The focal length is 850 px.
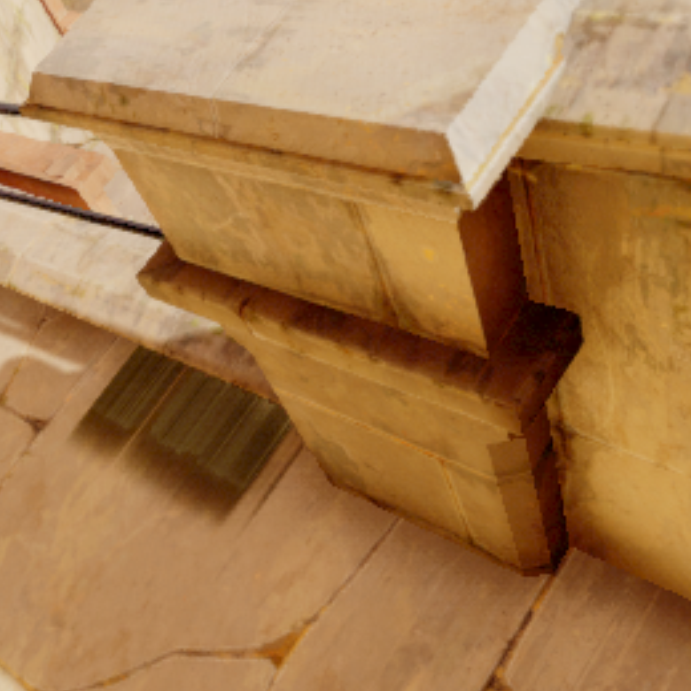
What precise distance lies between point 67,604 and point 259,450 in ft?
2.01

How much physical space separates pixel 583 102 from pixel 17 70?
9.09 meters

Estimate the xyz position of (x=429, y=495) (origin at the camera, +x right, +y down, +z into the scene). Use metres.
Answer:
(0.15, 0.29, 1.67)

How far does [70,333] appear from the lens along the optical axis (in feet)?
8.34

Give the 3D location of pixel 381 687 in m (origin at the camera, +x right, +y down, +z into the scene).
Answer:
(0.07, 0.68, 1.67)

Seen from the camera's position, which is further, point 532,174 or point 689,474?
point 689,474

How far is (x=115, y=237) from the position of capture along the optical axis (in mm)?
2560

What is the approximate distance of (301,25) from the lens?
0.98 metres

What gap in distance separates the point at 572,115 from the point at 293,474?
1.31 meters

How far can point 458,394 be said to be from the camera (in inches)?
44.4

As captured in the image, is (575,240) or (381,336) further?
(381,336)

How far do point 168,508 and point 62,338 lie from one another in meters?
0.78

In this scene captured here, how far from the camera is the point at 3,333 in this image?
2.64m

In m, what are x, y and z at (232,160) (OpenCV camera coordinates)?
(-0.13, -0.20, 0.97)

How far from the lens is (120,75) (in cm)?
105

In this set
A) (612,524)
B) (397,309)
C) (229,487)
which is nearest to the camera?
(397,309)

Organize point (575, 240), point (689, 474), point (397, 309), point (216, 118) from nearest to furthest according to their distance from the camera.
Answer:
point (216, 118)
point (575, 240)
point (397, 309)
point (689, 474)

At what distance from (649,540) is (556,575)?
24cm

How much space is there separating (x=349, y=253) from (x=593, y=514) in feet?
2.47

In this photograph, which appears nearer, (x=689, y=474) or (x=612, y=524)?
(x=689, y=474)

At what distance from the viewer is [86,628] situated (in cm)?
190

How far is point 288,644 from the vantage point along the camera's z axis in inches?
69.5

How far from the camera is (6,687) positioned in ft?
6.10
